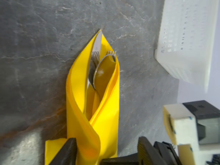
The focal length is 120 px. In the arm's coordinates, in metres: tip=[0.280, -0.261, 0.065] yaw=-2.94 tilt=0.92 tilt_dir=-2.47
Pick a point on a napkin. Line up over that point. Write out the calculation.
Napkin: at (98, 119)
Where the gripper would land: (66, 124)
Error right in the picture ≈ 0.031 m
Error up in the picture ≈ -0.001 m
Picture right, in the arm's axes = (cos(yaw), sin(yaw)) = (cos(-2.94), sin(-2.94)) = (-0.980, -0.200)
Picture up, in the arm's axes = (-sin(yaw), cos(yaw)) = (0.200, -0.980)
Move = error right × picture right + error up × picture up = 0.031 × (-0.980, -0.200) + (-0.001) × (0.200, -0.980) = (-0.031, -0.005) m
New position = tip + move = (0.280, -0.261) + (-0.031, -0.005) = (0.249, -0.266) m
Length of the move = √((-0.031)² + (-0.005)²) = 0.031 m
Lined up before the move (within 0.02 m)? 0.031 ≥ 0.02, so no
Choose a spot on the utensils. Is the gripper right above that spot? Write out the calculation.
Utensils: at (99, 70)
Where the gripper would land: (66, 124)
Error right in the picture ≈ 0.043 m
Error up in the picture ≈ 0.050 m
Picture right, in the arm's axes = (cos(yaw), sin(yaw)) = (cos(-2.94), sin(-2.94)) = (-0.980, -0.200)
Picture up, in the arm's axes = (-sin(yaw), cos(yaw)) = (0.200, -0.980)
Move = error right × picture right + error up × picture up = 0.043 × (-0.980, -0.200) + 0.050 × (0.200, -0.980) = (-0.032, -0.058) m
New position = tip + move = (0.280, -0.261) + (-0.032, -0.058) = (0.248, -0.319) m
Length of the move = √((-0.032)² + (-0.058)²) = 0.066 m
Lined up (within 0.02 m)? 0.066 ≥ 0.02, so no
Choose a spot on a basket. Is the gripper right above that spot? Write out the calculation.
Basket: at (191, 17)
Where the gripper would land: (66, 124)
Error right in the picture ≈ 0.235 m
Error up in the picture ≈ 0.145 m
Picture right, in the arm's axes = (cos(yaw), sin(yaw)) = (cos(-2.94), sin(-2.94)) = (-0.980, -0.200)
Picture up, in the arm's axes = (-sin(yaw), cos(yaw)) = (0.200, -0.980)
Move = error right × picture right + error up × picture up = 0.235 × (-0.980, -0.200) + 0.145 × (0.200, -0.980) = (-0.201, -0.189) m
New position = tip + move = (0.280, -0.261) + (-0.201, -0.189) = (0.079, -0.450) m
Length of the move = √((-0.201)² + (-0.189)²) = 0.276 m
Lined up (within 0.02 m)? 0.276 ≥ 0.02, so no
